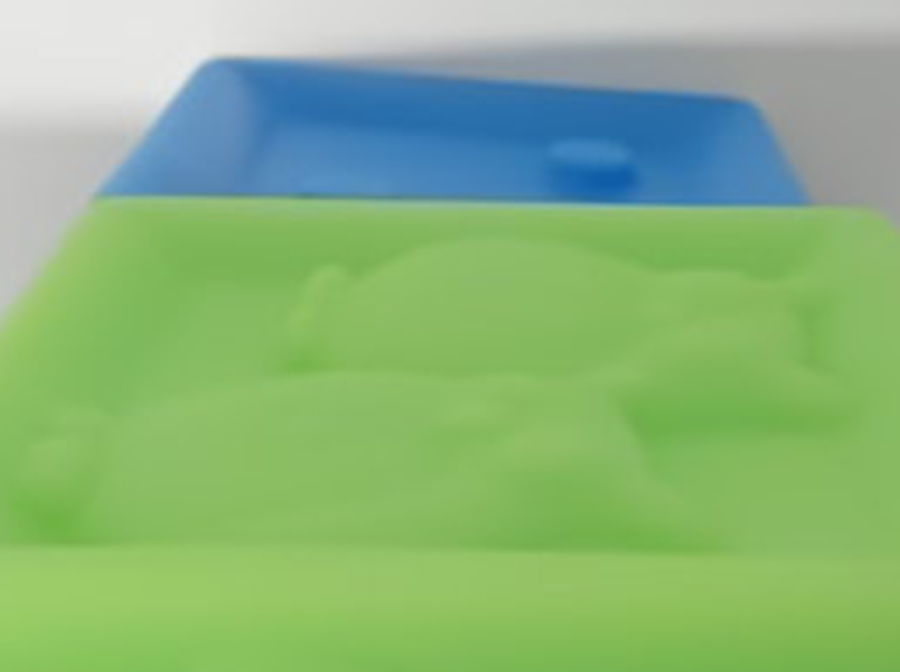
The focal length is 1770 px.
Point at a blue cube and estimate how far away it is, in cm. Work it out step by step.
Position in the image: (253, 131)
Edge pixels: (153, 127), (773, 139)
Apparent span = √((773 − 153)² + (139 − 127)²) = 620 px
Actual span ≈ 5.6 cm
Distance = focal length × actual span / apparent span = 1770 × 5.6 / 620 = 16.0 cm
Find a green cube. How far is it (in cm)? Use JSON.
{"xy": [400, 631], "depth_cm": 7.0}
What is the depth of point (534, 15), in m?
0.17
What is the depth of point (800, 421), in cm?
8.8
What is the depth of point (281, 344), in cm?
9.2
